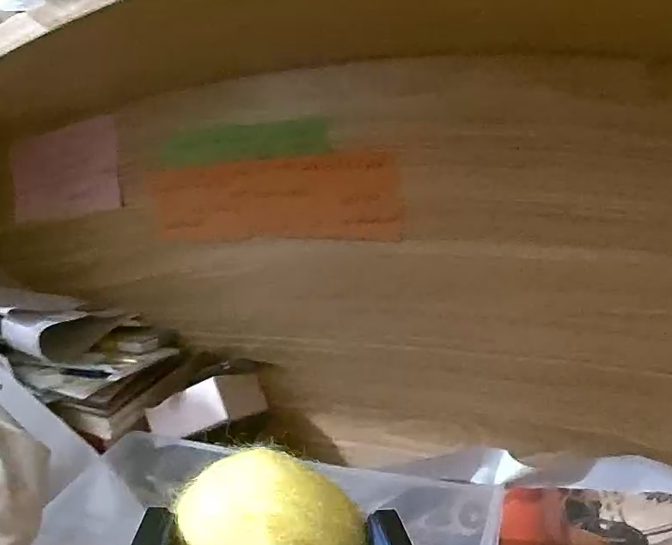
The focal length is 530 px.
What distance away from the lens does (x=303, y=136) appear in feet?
1.23

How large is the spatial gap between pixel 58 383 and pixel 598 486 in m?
0.42

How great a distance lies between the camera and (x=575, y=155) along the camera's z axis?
1.046 ft

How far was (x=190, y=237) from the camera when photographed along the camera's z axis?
0.42 metres

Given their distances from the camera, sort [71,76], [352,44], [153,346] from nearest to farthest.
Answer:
1. [71,76]
2. [352,44]
3. [153,346]

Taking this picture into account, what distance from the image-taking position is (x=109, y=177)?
0.43 m

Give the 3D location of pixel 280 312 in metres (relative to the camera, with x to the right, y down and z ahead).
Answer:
(-0.043, 0.032, 0.415)

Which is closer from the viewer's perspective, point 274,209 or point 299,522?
point 299,522

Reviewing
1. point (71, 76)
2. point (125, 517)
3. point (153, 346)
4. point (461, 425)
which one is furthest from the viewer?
point (153, 346)

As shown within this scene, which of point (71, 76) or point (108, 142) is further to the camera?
point (108, 142)

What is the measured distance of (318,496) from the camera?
0.10m

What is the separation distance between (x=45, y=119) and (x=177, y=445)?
0.31 metres

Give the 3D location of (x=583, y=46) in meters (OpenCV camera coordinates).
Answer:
(0.148, -0.142, 0.273)

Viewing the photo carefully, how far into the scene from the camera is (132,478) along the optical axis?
338 mm

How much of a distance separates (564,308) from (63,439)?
373 millimetres

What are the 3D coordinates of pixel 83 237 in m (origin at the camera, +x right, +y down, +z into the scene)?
(-0.232, -0.042, 0.458)

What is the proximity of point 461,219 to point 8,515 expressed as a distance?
31.3cm

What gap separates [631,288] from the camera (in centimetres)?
32.4

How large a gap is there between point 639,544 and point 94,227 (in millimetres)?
534

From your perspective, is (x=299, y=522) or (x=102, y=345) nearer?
(x=299, y=522)

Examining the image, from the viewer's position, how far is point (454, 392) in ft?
1.26

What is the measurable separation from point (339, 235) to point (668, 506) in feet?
1.10

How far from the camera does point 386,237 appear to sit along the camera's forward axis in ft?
1.23
